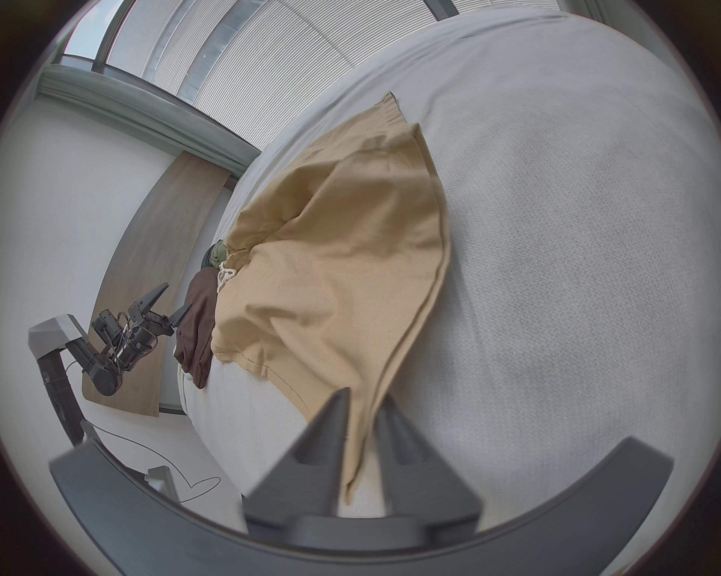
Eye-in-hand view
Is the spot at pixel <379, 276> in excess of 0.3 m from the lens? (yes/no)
no
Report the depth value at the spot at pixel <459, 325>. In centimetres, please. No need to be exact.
roughly 10 cm
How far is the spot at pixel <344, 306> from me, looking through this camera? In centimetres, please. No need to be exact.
roughly 14 cm
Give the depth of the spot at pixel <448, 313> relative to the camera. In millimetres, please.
roughly 106 mm
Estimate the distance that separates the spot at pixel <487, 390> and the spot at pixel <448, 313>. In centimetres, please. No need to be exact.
roughly 5 cm
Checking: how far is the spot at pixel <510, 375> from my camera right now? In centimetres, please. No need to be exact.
roughly 8 cm
